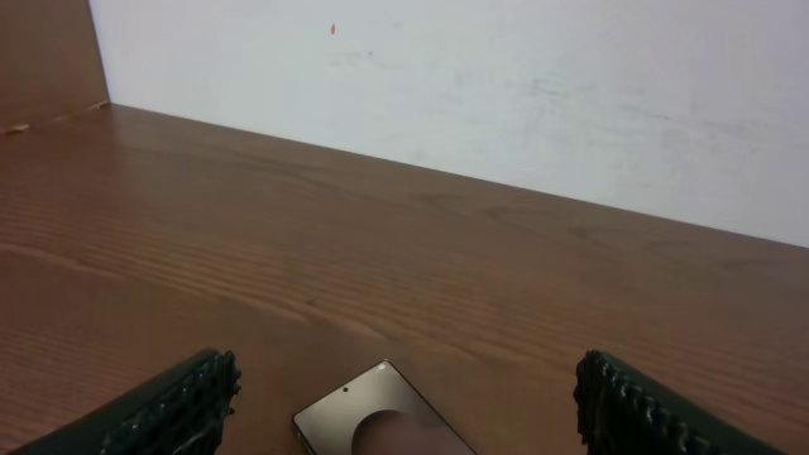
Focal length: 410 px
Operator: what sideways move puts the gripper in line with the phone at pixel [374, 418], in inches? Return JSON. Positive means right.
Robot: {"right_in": -0.8}
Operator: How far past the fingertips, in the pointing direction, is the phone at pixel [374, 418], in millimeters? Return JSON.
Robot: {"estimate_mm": 103}
